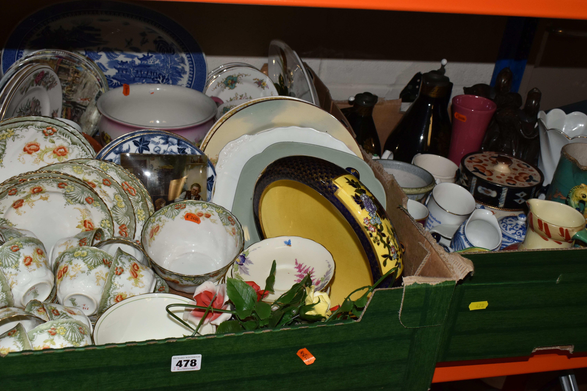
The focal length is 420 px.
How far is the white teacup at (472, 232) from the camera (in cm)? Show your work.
Opposite edges: (452, 238), (501, 238)
True size ≈ 8.3 cm
Size in pixels = 501 - 452 = 49 px
Distance = focal length · true size / size in pixels = 420 · 8.3 / 49 = 71.1 cm
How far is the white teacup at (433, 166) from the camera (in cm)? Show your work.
Opposite edges: (419, 153), (453, 182)
True size ≈ 9.8 cm
Size in pixels = √((453 - 419)² + (182 - 153)²) = 45 px
Distance = focal length · true size / size in pixels = 420 · 9.8 / 45 = 91.5 cm
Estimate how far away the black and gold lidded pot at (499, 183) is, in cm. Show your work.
Opposite edges: (460, 162), (541, 185)
True size ≈ 15.5 cm
Size in pixels = √((541 - 460)² + (185 - 162)²) = 84 px
Distance = focal length · true size / size in pixels = 420 · 15.5 / 84 = 77.5 cm
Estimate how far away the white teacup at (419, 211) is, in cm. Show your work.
Opposite edges: (407, 202), (427, 218)
True size ≈ 4.7 cm
Size in pixels = √((427 - 407)² + (218 - 202)²) = 26 px
Distance = focal length · true size / size in pixels = 420 · 4.7 / 26 = 75.9 cm
